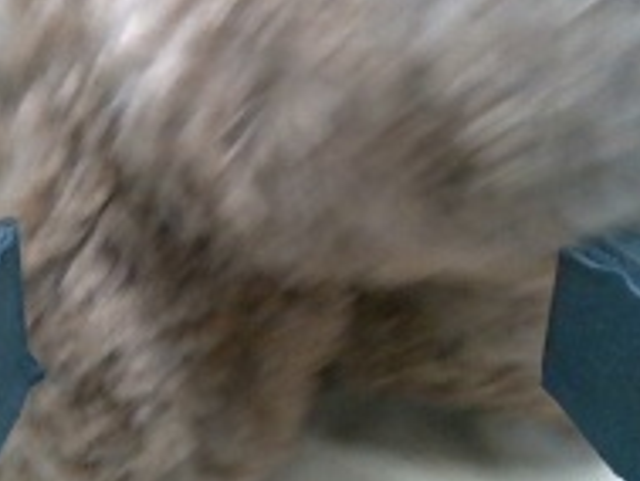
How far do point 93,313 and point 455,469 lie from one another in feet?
0.348

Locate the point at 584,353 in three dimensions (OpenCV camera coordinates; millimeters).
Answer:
(31, 14, 93)

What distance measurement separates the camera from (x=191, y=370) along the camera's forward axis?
14.9 centimetres

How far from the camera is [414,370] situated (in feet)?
0.591

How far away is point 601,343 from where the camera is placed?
0.091 metres

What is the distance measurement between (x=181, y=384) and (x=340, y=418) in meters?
0.068

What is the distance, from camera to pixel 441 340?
0.172 meters

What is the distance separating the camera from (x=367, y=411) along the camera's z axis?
0.208m

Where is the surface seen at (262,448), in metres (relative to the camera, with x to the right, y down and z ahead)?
(-0.013, 0.045, 0.162)

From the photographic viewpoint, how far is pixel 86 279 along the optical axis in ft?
0.447

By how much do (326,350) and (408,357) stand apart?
2.0 cm

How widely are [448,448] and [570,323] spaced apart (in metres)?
0.114

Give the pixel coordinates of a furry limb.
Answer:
(269,154)

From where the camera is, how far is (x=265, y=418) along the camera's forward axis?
0.527ft

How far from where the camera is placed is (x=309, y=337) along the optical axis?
0.161m
